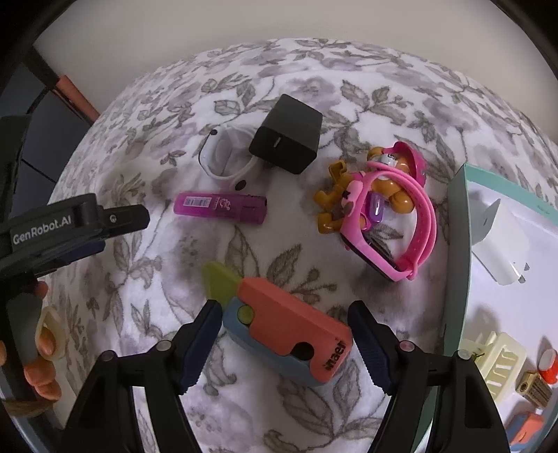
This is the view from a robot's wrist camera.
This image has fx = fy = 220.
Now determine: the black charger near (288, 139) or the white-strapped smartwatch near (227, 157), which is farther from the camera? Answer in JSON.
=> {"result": "white-strapped smartwatch"}
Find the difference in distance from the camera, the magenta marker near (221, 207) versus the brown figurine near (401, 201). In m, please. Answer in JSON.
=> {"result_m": 0.037}
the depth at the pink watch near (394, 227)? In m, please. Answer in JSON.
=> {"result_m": 0.127}
